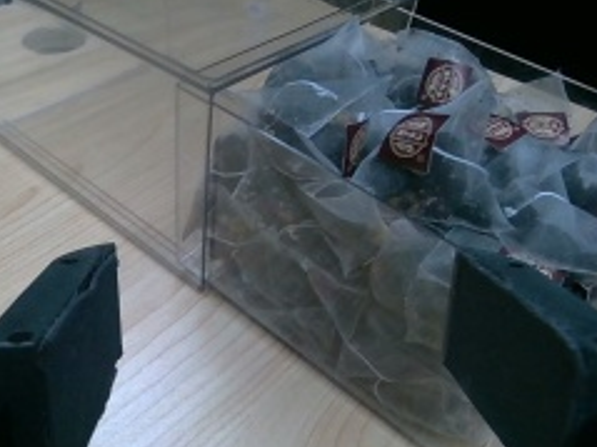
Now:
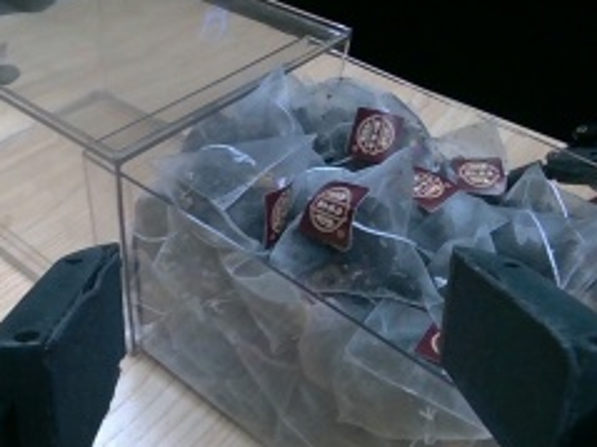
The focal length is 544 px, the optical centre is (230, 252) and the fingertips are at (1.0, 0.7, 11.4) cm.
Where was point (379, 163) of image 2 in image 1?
[453, 101]
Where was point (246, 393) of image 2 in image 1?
[313, 322]
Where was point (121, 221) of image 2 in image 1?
[207, 152]
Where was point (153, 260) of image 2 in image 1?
[232, 193]
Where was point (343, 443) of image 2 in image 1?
[408, 365]
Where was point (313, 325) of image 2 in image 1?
[389, 246]
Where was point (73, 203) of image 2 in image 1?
[142, 154]
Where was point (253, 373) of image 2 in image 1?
[323, 299]
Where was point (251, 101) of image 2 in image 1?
[326, 48]
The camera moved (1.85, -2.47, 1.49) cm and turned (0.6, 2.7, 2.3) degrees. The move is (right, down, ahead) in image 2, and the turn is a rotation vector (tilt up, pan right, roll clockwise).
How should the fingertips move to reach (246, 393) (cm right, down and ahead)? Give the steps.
Match in image 1: (313, 322)
Lens distortion: small
With the camera's turn undone = (313, 322) rotated by (-0.6, -2.7, -2.3) degrees = (290, 324)
Shift in y = 324 - 393 = -69 px
Pixels from centre = 324 - 252 = 72 px
Depth = (focal length * move down - pixels from centre * move ahead) / shift = (544 * (-2.47) - 72 * 1.49) / (-69) = (-1343.68 - 107.28) / (-69) = -1450.96 / (-69) = 21.0 cm
Right of the camera = (x - centre x) * depth / focal length = (246 - 230) * 21.0 / 544 = 0.6 cm
Down from the camera = (y - centre y) * depth / focal length = (393 - 252) * 21.0 / 544 = 5.4 cm
From the fingertips = (right, down, depth) - fingertips = (0.6, 5.4, 21.0) - (1.0, 0.7, 11.4) = (-0.4, 4.7, 9.6) cm
If I closed now, would that point be between the fingertips? no
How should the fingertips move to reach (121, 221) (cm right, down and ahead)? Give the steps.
Match in image 1: (207, 152)
Lens distortion: small
With the camera's turn undone = (207, 152) rotated by (-0.6, -2.7, -2.3) degrees = (177, 159)
Shift in y = 159 - 221 = -62 px
Pixels from centre = 159 - 252 = -93 px
Depth = (focal length * move down - pixels from centre * move ahead) / shift = (544 * (-2.47) - (-93) * 1.49) / (-62) = (-1343.68 - (-138.57)) / (-62) = -1205.11 / (-62) = 19.4 cm
Right of the camera = (x - centre x) * depth / focal length = (121 - 230) * 19.4 / 544 = -3.9 cm
Down from the camera = (y - centre y) * depth / focal length = (221 - 252) * 19.4 / 544 = -1.1 cm
From the fingertips = (right, down, depth) - fingertips = (-3.9, -1.1, 19.4) - (1.0, 0.7, 11.4) = (-4.9, -1.8, 8.0) cm
If I closed now, would that point be between the fingertips? no
